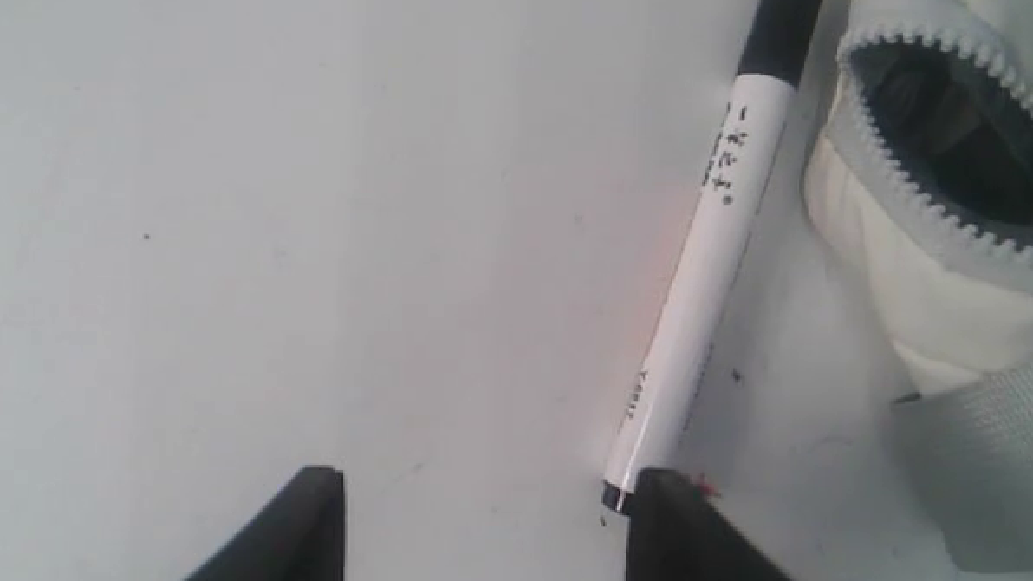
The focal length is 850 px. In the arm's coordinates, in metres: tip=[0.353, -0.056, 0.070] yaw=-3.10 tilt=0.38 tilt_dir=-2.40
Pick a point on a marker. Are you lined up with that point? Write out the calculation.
Marker: at (711, 262)
Where the gripper would land: (403, 409)
Error right in the image ≈ 0.066 m
Error up in the image ≈ 0.030 m
Image right, in the arm's axes = (cos(yaw), sin(yaw)) = (cos(-3.10), sin(-3.10)) = (-0.999, -0.042)
Image up, in the arm's axes = (-sin(yaw), cos(yaw)) = (0.042, -0.999)
Move = error right × image right + error up × image up = 0.066 × (-0.999, -0.042) + 0.030 × (0.042, -0.999) = (-0.065, -0.033) m
Goal = tip + move = (0.353, -0.056) + (-0.065, -0.033) = (0.288, -0.089) m
Length of the move = √((-0.065)² + (-0.033)²) = 0.073 m
Lined up (within 0.02 m)? 0.073 ≥ 0.02, so no
